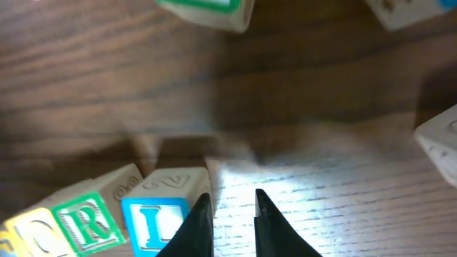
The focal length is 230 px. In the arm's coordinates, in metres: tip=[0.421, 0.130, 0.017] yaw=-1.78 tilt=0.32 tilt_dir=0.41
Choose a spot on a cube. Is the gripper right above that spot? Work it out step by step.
Cube: pixel (158, 203)
Going straight down, the gripper lands at: (235, 188)
Error right in the image ≈ -0.026 m
Error up in the image ≈ 0.005 m (as if seen from straight overhead; perspective puts the point's pixel below the landing spot)
Image right, in the arm's axes = (cos(yaw), sin(yaw)) = (cos(-1.78), sin(-1.78)) = (-0.208, -0.978)
Image up, in the arm's axes = (-sin(yaw), cos(yaw)) = (0.978, -0.208)
Move = error right × image right + error up × image up = -0.026 × (-0.208, -0.978) + 0.005 × (0.978, -0.208) = (0.010, 0.024) m
Target = tip + move = (0.421, 0.130) + (0.010, 0.024) = (0.431, 0.154) m
Distance to move = √(0.010² + 0.024²) = 0.026 m
Lined up (within 0.02 m)? 0.026 ≥ 0.02, so no
